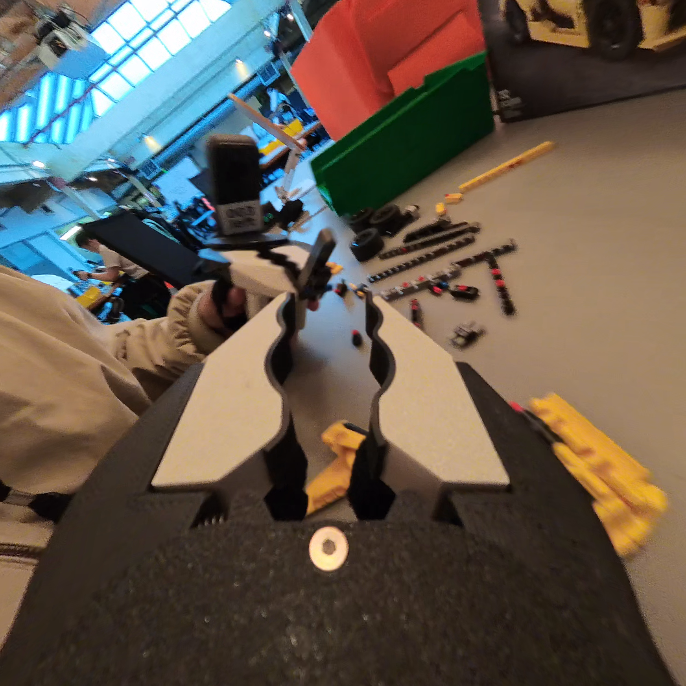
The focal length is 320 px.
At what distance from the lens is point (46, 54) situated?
3.128m

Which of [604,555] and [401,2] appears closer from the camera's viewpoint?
[604,555]

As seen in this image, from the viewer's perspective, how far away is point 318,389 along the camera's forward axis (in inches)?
11.19

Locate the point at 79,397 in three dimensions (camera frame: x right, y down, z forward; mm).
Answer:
(-240, 49, 284)

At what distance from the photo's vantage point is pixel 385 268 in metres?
0.358

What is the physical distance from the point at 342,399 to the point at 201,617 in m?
0.217

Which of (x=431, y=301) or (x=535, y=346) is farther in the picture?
(x=431, y=301)

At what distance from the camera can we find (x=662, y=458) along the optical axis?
13.6cm

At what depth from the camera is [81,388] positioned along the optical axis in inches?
11.36

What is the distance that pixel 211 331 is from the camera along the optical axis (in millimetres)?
320

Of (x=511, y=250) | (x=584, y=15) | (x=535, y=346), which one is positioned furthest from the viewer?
(x=584, y=15)

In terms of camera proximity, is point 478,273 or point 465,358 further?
point 478,273

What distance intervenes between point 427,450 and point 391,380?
0.076ft

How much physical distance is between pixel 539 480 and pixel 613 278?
20.5 cm

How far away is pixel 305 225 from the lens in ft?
2.331

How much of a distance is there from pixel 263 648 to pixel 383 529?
0.072 ft

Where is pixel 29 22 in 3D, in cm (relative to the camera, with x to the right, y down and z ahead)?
(-331.6, -340.0, 311.2)

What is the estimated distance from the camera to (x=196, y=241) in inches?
138.99

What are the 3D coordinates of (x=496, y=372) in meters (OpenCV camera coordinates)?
(0.096, 0.018, 0.203)

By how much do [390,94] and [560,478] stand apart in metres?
0.779

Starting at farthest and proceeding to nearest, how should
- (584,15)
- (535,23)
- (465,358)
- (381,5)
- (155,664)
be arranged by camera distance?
(381,5)
(535,23)
(584,15)
(465,358)
(155,664)

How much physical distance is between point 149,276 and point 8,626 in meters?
3.455

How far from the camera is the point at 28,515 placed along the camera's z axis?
23.4cm
